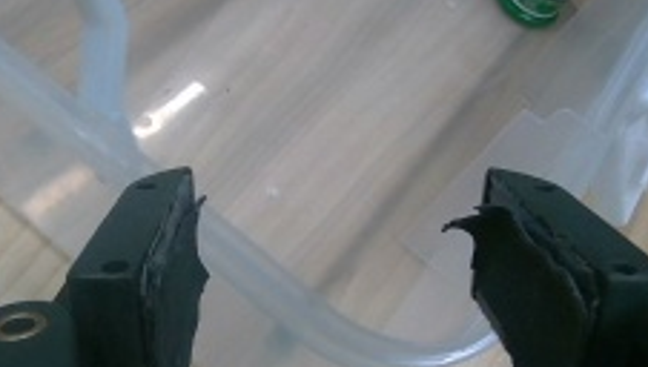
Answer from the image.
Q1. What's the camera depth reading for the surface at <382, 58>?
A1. 31.3 cm

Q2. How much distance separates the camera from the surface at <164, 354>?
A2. 8.1 cm

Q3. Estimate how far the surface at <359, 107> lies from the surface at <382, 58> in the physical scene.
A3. 3.5 cm

